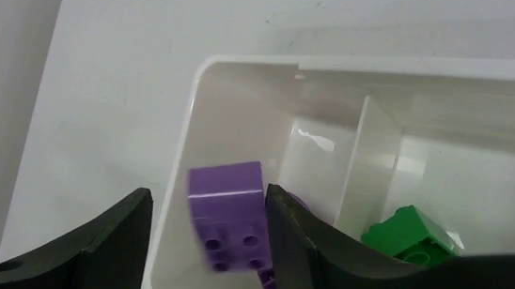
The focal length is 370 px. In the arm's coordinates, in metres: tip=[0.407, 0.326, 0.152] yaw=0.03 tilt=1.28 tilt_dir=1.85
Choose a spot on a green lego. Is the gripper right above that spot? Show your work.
Green lego: at (411, 237)
Where the gripper would land: (208, 194)
Offset right in the image ~ 0.052 m
Offset up in the image ~ -0.017 m
Image right, in the arm's axes = (cos(yaw), sin(yaw)) = (cos(0.03), sin(0.03)) = (1.000, 0.030)
Image up, in the arm's axes = (-sin(yaw), cos(yaw)) = (-0.030, 1.000)
Move = offset right * image right + offset up * image up = 0.052 * (1.000, 0.030) + (-0.017) * (-0.030, 1.000) = (0.053, -0.015) m
New position = tip + move = (0.407, 0.326) + (0.053, -0.015) = (0.460, 0.311) m
Length of the move = sqrt(0.053**2 + (-0.015)**2) = 0.055 m
Lined up (within 0.02 m)? 0.055 >= 0.02, so no
